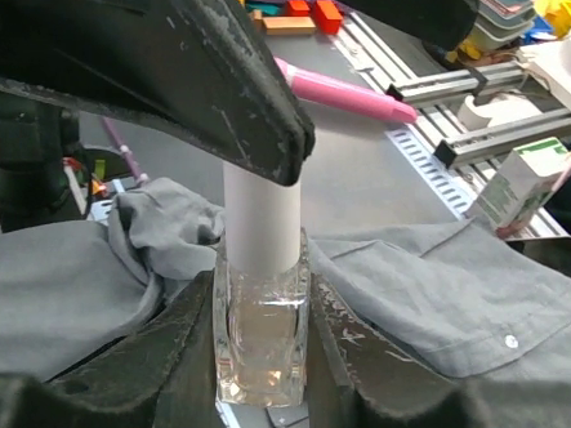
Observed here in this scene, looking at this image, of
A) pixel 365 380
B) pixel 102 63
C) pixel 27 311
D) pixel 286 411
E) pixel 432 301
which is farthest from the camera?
pixel 432 301

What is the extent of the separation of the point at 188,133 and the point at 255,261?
0.030 metres

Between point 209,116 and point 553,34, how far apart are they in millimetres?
2845

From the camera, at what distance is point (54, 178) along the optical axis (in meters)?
0.477

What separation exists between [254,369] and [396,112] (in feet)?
2.014

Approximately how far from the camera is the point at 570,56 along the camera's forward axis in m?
0.799

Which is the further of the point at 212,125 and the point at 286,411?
the point at 286,411

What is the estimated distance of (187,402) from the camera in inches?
3.95

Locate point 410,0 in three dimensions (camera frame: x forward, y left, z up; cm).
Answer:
(12.9, -2.9, 5.0)

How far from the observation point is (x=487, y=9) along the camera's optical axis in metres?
2.202

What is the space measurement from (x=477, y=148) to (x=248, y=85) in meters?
0.657

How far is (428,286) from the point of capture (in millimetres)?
491

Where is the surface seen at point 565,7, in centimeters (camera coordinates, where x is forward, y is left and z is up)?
(257.1, -128.5, 95.2)

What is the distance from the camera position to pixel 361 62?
0.793m

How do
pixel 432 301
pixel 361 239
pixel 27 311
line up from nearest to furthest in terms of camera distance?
pixel 27 311 → pixel 432 301 → pixel 361 239

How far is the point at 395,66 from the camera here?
808 mm

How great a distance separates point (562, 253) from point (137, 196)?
0.480m

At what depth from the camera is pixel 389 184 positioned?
64.7cm

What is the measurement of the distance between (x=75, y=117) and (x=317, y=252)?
224 mm

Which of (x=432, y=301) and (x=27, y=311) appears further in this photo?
(x=432, y=301)

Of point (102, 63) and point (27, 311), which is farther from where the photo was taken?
point (27, 311)

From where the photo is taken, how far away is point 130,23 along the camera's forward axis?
3.52 inches

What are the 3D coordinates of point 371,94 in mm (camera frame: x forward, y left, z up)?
(693, -106, 148)
